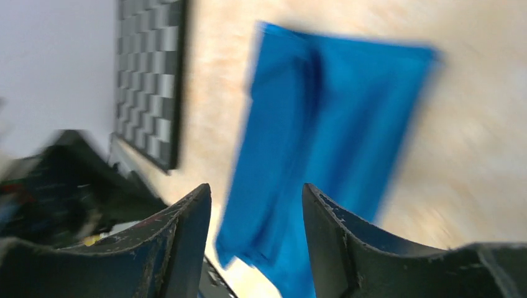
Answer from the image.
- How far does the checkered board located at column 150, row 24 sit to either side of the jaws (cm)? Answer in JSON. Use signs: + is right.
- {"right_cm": -18.5}
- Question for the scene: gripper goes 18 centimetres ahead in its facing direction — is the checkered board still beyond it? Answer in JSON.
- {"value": true}
